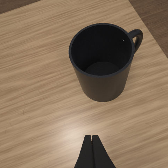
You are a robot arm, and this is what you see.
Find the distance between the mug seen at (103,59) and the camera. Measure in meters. 0.271 meters.
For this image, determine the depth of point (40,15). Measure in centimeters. 35.2 centimeters.
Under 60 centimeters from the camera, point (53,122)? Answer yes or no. Yes.
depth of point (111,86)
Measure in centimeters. 19.3 centimeters.
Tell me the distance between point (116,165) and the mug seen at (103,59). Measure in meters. 0.169 meters.
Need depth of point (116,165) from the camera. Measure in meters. 0.214 meters.
